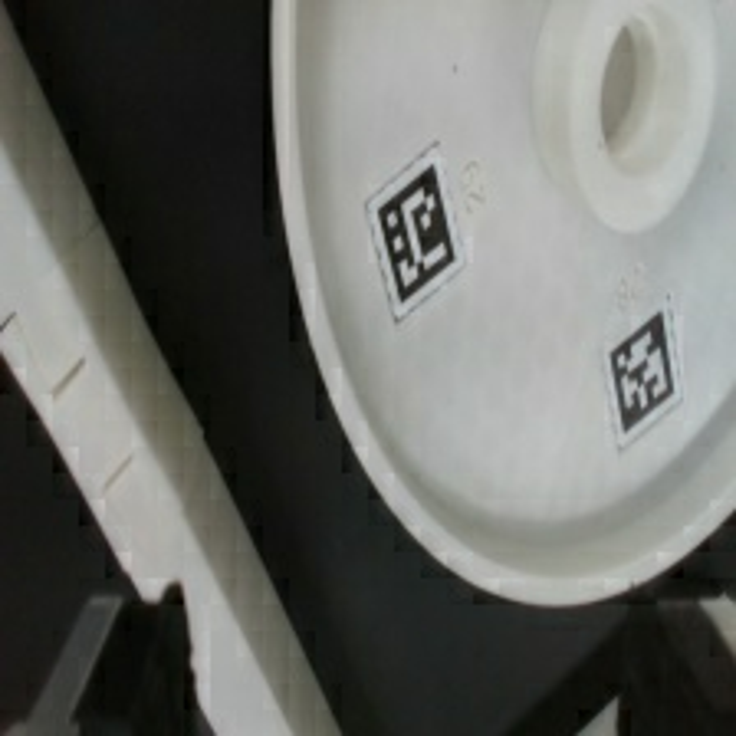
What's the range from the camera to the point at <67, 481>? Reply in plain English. In this image, the depth of the point at <67, 481> is roughly 17.3 cm.
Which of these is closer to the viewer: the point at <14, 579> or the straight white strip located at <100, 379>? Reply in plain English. Of the point at <14, 579> and the straight white strip located at <100, 379>, the shallower in depth is the straight white strip located at <100, 379>.
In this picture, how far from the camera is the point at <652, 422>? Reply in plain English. In this image, the depth of the point at <652, 422> is roughly 19.3 cm.
